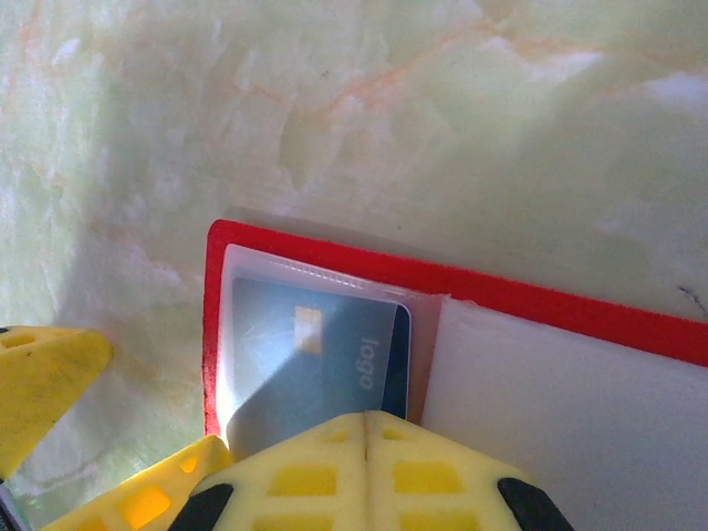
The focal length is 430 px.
far object pixel (44, 392) vs pixel (391, 202):
pixel (44, 392)
depth reading for pixel (69, 367) (cm):
17.1
point-to-point distance pixel (391, 202)–pixel (44, 392) (cm):
16.0
viewer distance to pixel (248, 44) (cm):
12.3
camera range gap pixel (211, 389) over pixel (131, 493) (cm):
3.2
camera depth of pixel (208, 288) (cm):
13.3
